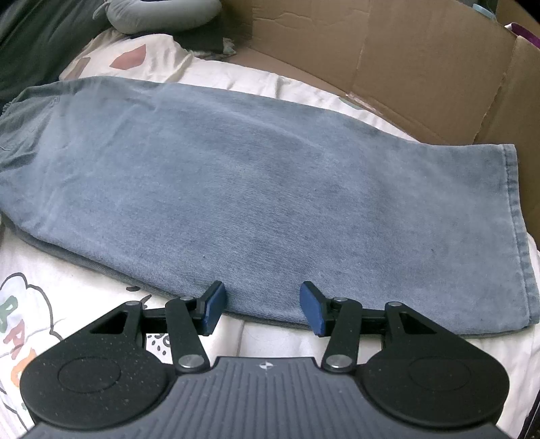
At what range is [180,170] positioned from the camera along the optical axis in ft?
0.741

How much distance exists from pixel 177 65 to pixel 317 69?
0.253m

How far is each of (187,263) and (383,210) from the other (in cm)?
17.3

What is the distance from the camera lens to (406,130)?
0.304 m

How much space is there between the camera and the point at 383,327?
8.2 centimetres

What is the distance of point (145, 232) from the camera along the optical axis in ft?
0.609

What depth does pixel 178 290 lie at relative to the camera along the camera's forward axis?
0.160 m

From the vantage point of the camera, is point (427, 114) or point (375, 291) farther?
point (427, 114)

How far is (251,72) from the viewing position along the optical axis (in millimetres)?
356

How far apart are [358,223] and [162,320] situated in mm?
171

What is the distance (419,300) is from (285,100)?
11.29 inches

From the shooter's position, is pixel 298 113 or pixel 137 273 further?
pixel 298 113

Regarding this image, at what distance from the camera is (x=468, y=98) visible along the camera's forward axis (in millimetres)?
200

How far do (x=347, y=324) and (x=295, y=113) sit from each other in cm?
26.3

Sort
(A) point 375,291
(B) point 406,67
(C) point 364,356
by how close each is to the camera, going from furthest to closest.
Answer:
1. (B) point 406,67
2. (A) point 375,291
3. (C) point 364,356

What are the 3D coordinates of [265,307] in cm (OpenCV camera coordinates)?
(-0.4, 5.1, 16.1)

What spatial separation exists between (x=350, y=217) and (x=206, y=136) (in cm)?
17.1

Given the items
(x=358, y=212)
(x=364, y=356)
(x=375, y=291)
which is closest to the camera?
(x=364, y=356)

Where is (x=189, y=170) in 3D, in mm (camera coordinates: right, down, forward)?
(-78, -58, 226)

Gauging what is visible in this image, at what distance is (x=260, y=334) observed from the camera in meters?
0.156

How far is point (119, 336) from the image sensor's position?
2.35 inches

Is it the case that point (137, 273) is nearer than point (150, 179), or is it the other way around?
point (137, 273)

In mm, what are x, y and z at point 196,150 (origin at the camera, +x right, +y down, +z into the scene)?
(-76, -82, 240)
